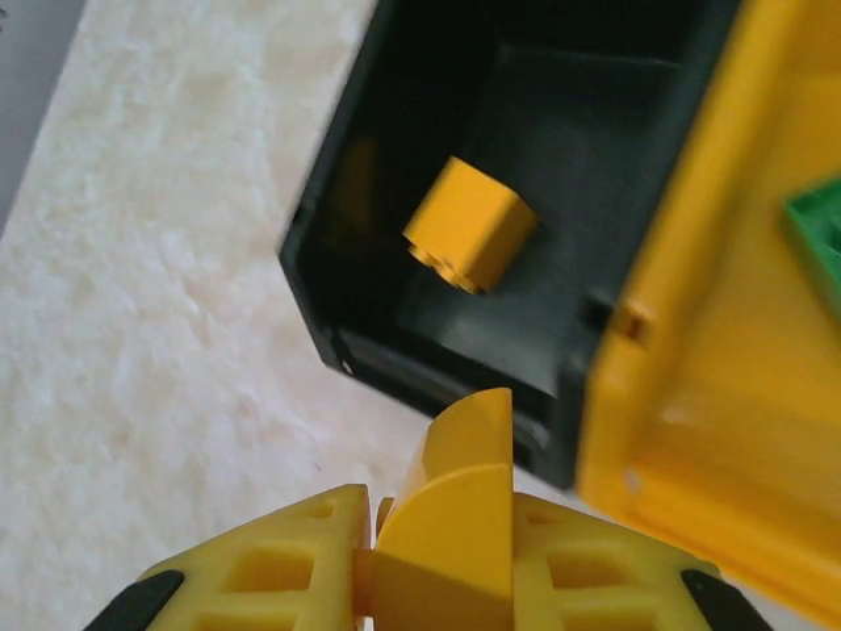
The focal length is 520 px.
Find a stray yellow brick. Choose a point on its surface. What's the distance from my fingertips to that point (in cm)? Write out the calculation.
Where the fingertips would meet: pixel (424, 516), depth ~ 9.3 cm
Stray yellow brick: pixel (468, 225), depth ~ 20.3 cm
Ahead = object depth - fingertip depth = 20.3 - 9.3 = 11.0 cm
Right of the fingertips ~ 1.8 cm
Down from the fingertips ~ -7.3 cm
Distance = sqrt(ahead**2 + right**2 + down**2) = sqrt(11.0**2 + 1.8**2 + (-7.3)**2) = 13.3 cm
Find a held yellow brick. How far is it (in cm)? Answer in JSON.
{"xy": [460, 462], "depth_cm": 6.7}
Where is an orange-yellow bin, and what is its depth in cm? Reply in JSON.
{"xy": [710, 342], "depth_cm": 18.3}
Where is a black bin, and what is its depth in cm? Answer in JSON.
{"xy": [329, 263], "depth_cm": 20.1}
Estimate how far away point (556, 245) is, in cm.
21.9
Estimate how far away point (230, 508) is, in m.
0.288
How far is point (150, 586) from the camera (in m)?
0.060
